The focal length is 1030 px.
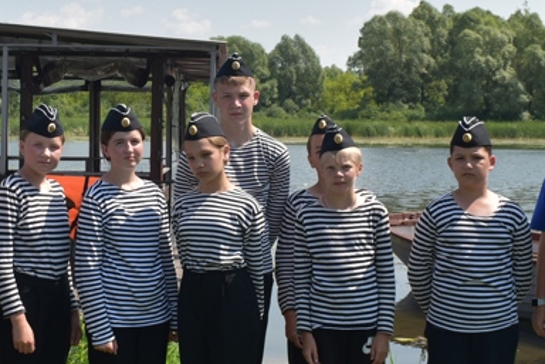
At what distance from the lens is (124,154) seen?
3.78 meters

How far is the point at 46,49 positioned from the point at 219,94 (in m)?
5.25

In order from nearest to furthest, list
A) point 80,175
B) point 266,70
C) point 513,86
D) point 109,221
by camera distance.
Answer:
point 109,221 → point 80,175 → point 513,86 → point 266,70

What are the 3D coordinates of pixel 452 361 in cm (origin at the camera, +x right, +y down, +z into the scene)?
(67, 68, 407)

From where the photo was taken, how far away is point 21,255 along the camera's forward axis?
3.75 meters

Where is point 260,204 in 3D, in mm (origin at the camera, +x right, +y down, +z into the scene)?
(-53, 91, 4301)

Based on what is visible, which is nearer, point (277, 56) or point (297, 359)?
point (297, 359)

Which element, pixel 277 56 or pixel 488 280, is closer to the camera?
pixel 488 280

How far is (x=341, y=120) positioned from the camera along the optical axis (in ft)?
179

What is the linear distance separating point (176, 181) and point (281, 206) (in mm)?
454

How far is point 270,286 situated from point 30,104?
235 inches

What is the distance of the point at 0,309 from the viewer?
147 inches

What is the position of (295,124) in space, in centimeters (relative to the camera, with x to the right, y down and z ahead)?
(90, -231, 4161)

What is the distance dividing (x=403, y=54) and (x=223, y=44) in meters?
50.8

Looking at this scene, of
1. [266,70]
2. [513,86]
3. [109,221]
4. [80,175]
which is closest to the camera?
[109,221]

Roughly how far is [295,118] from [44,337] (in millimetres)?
42075

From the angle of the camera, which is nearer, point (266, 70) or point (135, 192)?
point (135, 192)

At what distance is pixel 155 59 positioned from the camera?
9.61m

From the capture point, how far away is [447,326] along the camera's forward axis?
4.06 m

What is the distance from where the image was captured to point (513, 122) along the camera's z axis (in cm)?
4890

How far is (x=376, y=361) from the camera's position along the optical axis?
159 inches

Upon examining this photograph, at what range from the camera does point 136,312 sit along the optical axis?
3.88 meters

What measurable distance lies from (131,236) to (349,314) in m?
0.88
